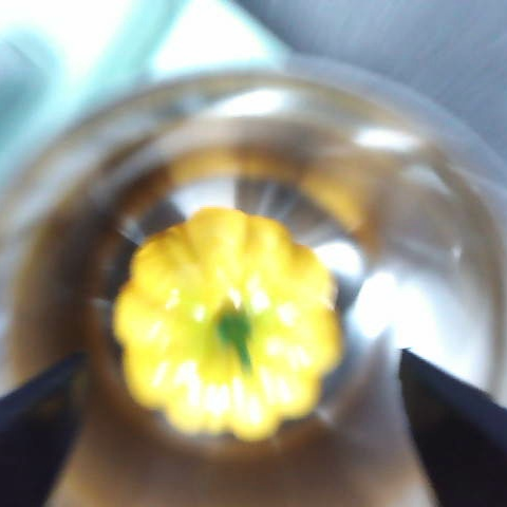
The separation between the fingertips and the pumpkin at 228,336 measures 31 mm.
